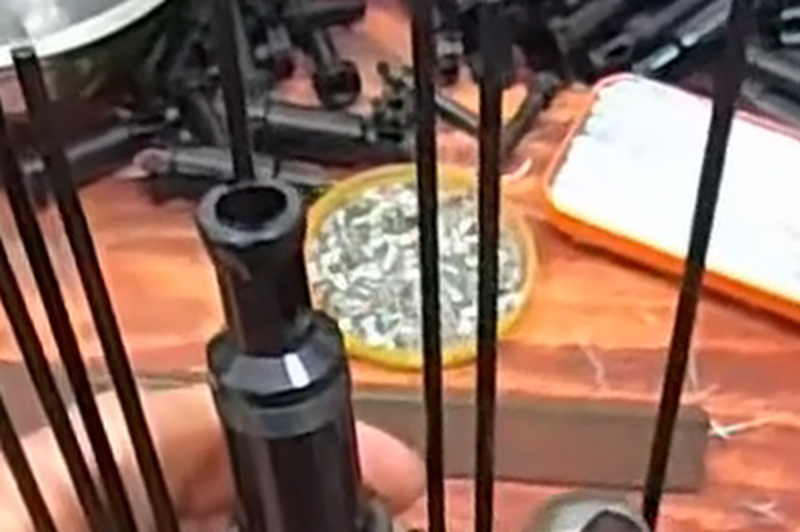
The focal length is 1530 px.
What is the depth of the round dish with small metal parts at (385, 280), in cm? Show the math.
Opposite edges: (306, 270), (536, 270)
Physical size ≈ 8.3 cm
Size in the image = 536 - 306 = 230 px
Depth = focal length × physical size / size in the image = 1530 × 8.3 / 230 = 55.2 cm
